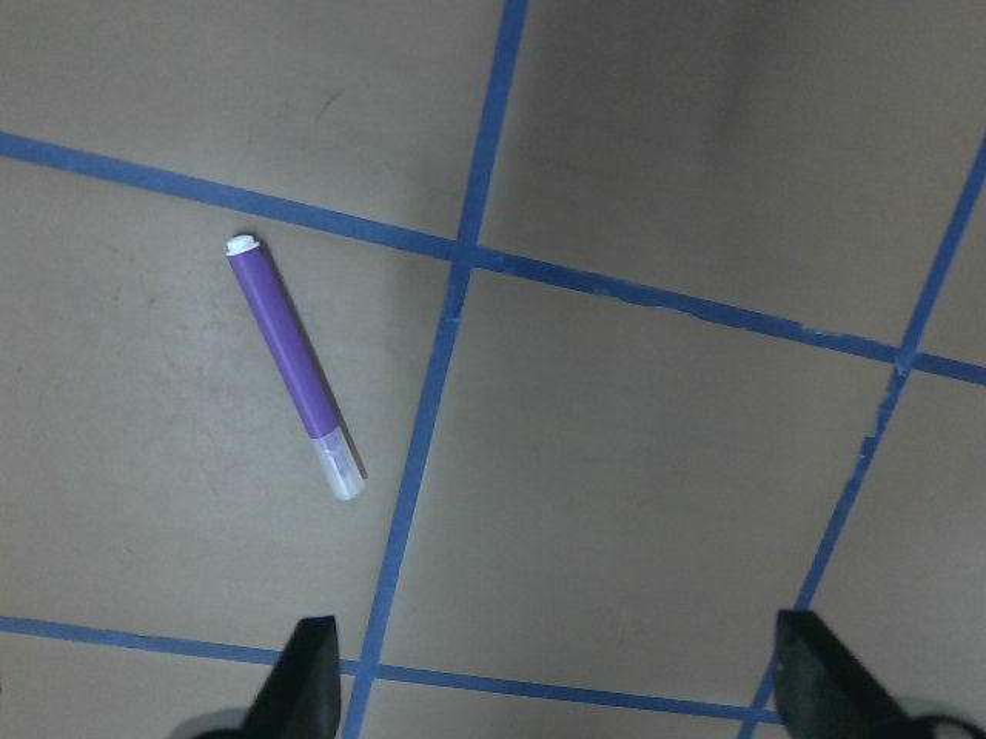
how far is the purple pen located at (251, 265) away from the gripper tips
A: 10.2 centimeters B: 22.1 centimeters
-> B
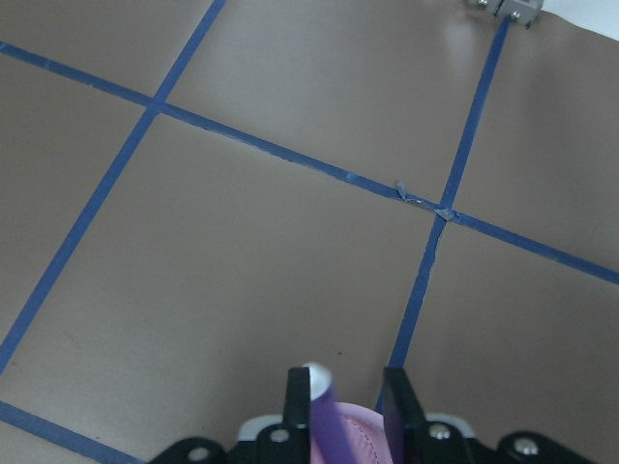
how far is the purple pen away from the gripper tips
A: 3.3 centimeters B: 6.3 centimeters
-> B
